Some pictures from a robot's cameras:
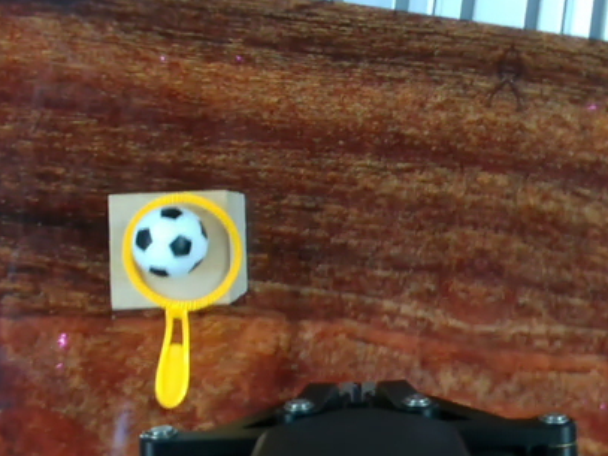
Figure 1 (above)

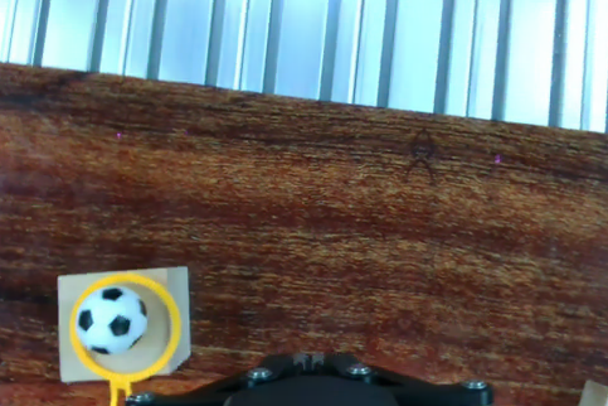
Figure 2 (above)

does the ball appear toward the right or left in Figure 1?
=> left
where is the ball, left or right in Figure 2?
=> left
